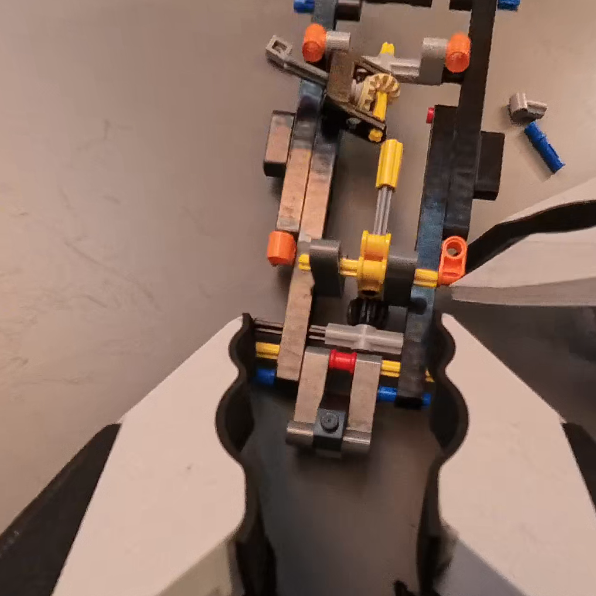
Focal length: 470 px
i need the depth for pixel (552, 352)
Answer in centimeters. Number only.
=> 17.7
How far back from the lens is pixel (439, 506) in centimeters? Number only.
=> 6.8
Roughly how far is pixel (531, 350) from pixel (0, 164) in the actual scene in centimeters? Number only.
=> 19.1
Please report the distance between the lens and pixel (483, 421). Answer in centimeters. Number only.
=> 8.5
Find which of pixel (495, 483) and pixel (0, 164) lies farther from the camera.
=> pixel (0, 164)
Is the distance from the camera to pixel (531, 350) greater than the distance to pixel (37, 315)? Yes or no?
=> Yes
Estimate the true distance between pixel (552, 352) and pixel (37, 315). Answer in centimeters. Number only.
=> 18.0
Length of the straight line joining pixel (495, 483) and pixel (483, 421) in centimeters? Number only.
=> 1.6
